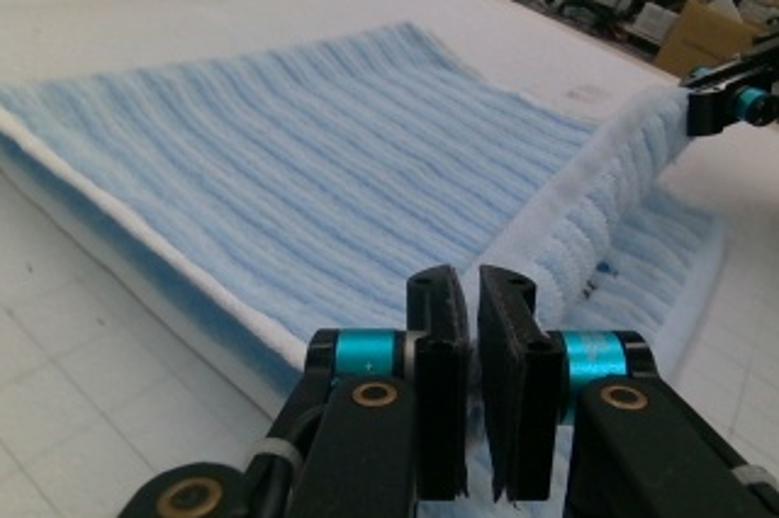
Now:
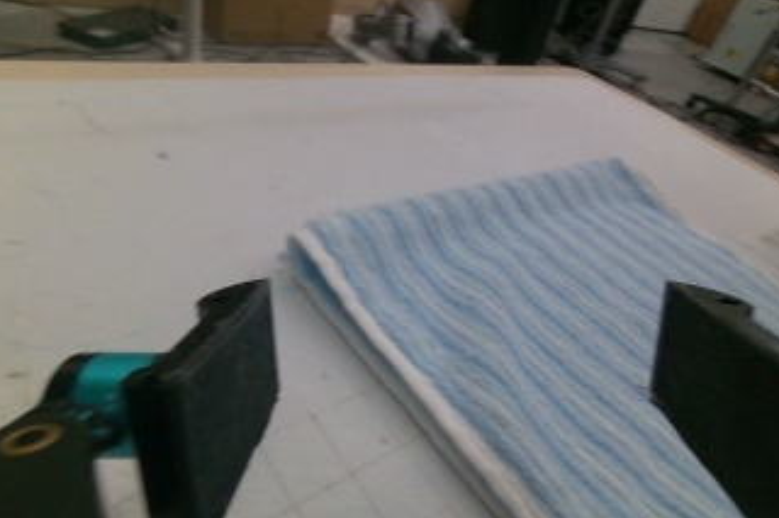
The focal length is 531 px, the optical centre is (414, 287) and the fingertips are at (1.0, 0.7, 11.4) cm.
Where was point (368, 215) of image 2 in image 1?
[77, 81]
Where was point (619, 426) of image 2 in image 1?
[352, 257]
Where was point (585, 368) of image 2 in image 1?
[329, 213]
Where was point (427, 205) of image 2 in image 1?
[162, 73]
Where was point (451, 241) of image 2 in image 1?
[194, 107]
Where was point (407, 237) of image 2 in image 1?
[131, 101]
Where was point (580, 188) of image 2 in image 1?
[364, 54]
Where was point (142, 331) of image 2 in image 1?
out of view
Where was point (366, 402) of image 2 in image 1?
[82, 288]
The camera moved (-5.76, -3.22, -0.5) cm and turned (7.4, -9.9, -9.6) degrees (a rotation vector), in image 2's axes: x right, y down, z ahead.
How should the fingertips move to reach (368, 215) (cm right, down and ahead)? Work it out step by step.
In image 1: (77, 81)
Lens distortion: small
With the camera's turn undone = (77, 81) rotated by (-7.4, 9.9, 9.6) degrees = (233, 130)
Parallax in x = 233 - 368 = -135 px
Pixels from centre = 233 - 414 = -181 px
Depth = (focal length · move right - pixels from centre · move ahead) / parallax = (531 · (-5.76) - (-181) · (-0.5)) / (-135) = (-3058.56 - 90.5) / (-135) = -3149.06 / (-135) = 23.3 cm
Right of the camera = (x - centre x) · depth / focal length = (368 - 414) · 23.3 / 531 = -2.0 cm
Down from the camera = (y - centre y) · depth / focal length = (215 - 287) · 23.3 / 531 = -3.2 cm
From the fingertips = (right, down, depth) - fingertips = (-2.0, -3.2, 23.3) - (1.0, 0.7, 11.4) = (-3.0, -3.9, 11.9) cm
Between the fingers? no
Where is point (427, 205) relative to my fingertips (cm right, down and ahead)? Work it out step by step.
In image 1: (162, 73)
Lens distortion: small
With the camera's turn undone = (162, 73) rotated by (-7.4, 9.9, 9.6) degrees = (304, 131)
Parallax in x = 304 - 427 = -123 px
Pixels from centre = 304 - 414 = -110 px
Depth = (focal length · move right - pixels from centre · move ahead) / parallax = (531 · (-5.76) - (-110) · (-0.5)) / (-123) = (-3058.56 - 55) / (-123) = -3113.56 / (-123) = 25.3 cm
Right of the camera = (x - centre x) · depth / focal length = (427 - 414) · 25.3 / 531 = 0.6 cm
Down from the camera = (y - centre y) · depth / focal length = (205 - 287) · 25.3 / 531 = -3.9 cm
From the fingertips = (right, down, depth) - fingertips = (0.6, -3.9, 25.3) - (1.0, 0.7, 11.4) = (-0.4, -4.6, 13.9) cm
Between the fingers? no
